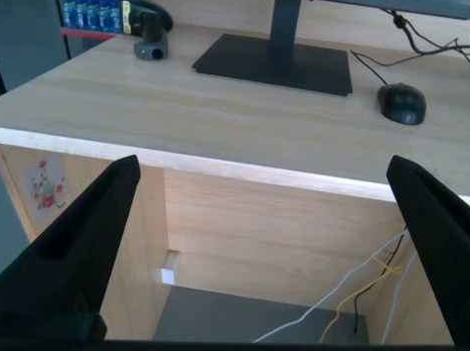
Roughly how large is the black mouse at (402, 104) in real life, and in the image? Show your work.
Actual span ≈ 5.0 cm
Edges: (380, 104), (425, 104)
Span in pixels = 425 − 380 = 45 px
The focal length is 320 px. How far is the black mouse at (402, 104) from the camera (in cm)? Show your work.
Distance from the camera = focal length × actual span / span in pixels = 320 × 5.0 / 45 = 35.6 cm
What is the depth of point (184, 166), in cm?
27.3
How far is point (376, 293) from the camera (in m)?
1.005
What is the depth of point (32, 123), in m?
0.285
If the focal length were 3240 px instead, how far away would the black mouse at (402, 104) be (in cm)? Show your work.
Distance from the camera = focal length × actual span / span in pixels = 3240 × 5.0 / 45 = 360.0 cm
